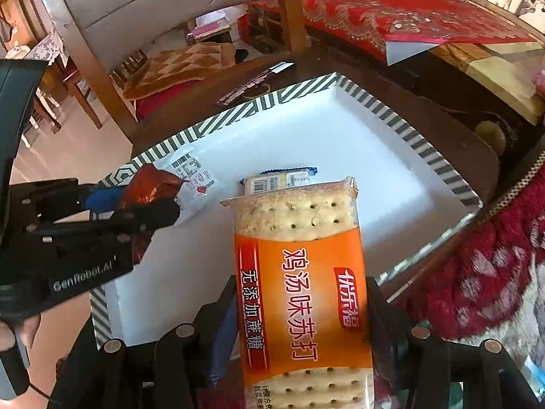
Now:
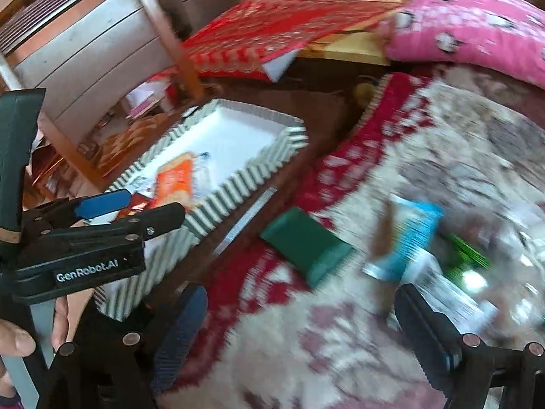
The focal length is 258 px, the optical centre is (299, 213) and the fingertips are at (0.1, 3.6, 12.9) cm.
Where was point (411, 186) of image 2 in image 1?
[540, 341]
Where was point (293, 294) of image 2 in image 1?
out of view
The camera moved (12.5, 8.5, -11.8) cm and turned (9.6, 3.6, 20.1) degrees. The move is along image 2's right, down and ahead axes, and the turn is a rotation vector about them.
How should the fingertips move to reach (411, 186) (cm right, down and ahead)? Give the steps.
Same point in image 1: (540, 341)
Lens distortion: too large to triangulate
Depth by eye ~ 24.7 cm
Right of the camera ~ 11.5 cm
Down from the camera ~ -2.8 cm
Offset = (right, down, depth) - fingertips = (11.5, -2.8, 24.7) - (0.1, 3.6, 12.9) = (11.4, -6.4, 11.8) cm
Between the fingers? no
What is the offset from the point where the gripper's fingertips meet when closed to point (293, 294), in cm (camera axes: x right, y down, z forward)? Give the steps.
Same point in image 1: out of view, so can't triangulate
Depth by eye ~ 22.5 cm
Right of the camera ~ -0.6 cm
Down from the camera ~ 7.3 cm
Offset = (right, down, depth) - fingertips = (-0.6, 7.3, 22.5) - (0.1, 3.6, 12.9) = (-0.7, 3.7, 9.6) cm
Between the fingers? no
